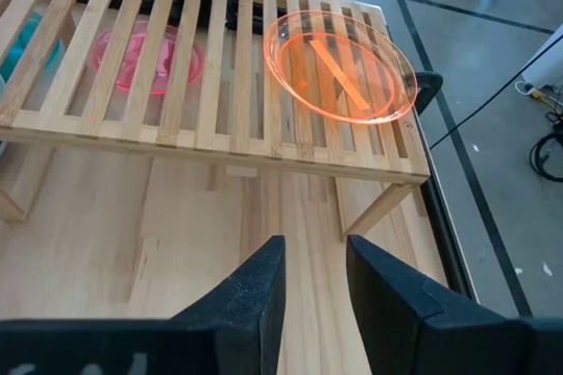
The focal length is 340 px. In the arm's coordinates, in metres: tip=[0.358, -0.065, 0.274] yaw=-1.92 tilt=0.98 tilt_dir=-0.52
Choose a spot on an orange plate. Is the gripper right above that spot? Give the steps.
Orange plate: at (342, 68)
Going straight down, the gripper lands at: (230, 361)
Gap right in the image ≈ 0.066 m
Gap up in the image ≈ 0.234 m
Image right, in the arm's axes = (cos(yaw), sin(yaw)) = (cos(-1.92), sin(-1.92)) = (-0.342, -0.940)
Image up, in the arm's axes = (-sin(yaw), cos(yaw)) = (0.940, -0.342)
Move = gap right · image right + gap up · image up = 0.066 · (-0.342, -0.940) + 0.234 · (0.940, -0.342) = (0.197, -0.142) m
Goal = tip + move = (0.358, -0.065) + (0.197, -0.142) = (0.555, -0.207) m
Distance to move = √(0.197² + (-0.142)²) = 0.243 m
Lined up (within 0.02 m)? 0.243 ≥ 0.02, so no
